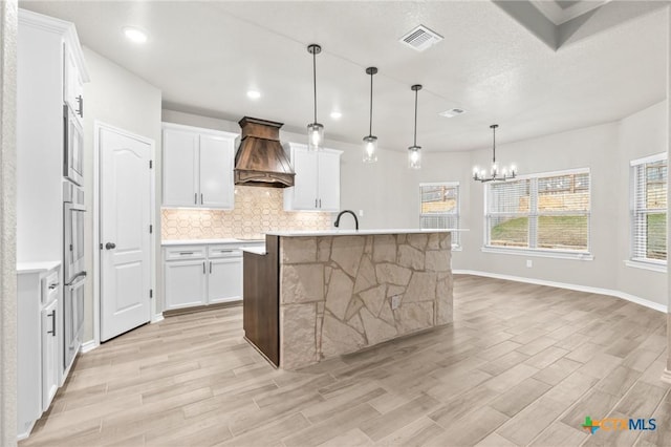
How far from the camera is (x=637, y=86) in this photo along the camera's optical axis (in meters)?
3.83

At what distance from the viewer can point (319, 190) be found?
18.9 ft

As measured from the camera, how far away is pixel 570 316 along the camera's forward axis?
4.11 metres

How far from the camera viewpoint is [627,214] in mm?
5031

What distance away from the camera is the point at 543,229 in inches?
245

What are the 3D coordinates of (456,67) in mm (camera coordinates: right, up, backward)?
(1249, 1606, -3334)

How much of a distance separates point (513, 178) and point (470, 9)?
13.9 ft

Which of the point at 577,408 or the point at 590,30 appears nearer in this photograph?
the point at 577,408

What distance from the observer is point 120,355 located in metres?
2.94

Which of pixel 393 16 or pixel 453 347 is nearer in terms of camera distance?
pixel 393 16

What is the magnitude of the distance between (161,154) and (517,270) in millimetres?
6628

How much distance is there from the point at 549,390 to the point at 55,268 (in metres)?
3.57

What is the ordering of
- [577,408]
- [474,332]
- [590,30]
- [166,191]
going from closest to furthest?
[577,408], [590,30], [474,332], [166,191]

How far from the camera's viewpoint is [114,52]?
10.2 feet

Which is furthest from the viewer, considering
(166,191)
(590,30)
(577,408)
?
(166,191)

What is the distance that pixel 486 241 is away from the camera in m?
7.09

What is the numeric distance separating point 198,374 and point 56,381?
3.01 feet

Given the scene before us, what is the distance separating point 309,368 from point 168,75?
3.38 m

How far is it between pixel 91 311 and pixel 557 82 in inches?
215

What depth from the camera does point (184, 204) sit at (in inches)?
174

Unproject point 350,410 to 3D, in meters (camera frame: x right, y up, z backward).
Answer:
(0.10, -1.21, -2.09)

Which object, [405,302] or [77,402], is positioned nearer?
[77,402]

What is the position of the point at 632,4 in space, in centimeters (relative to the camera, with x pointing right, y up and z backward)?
(236, 174, -257)
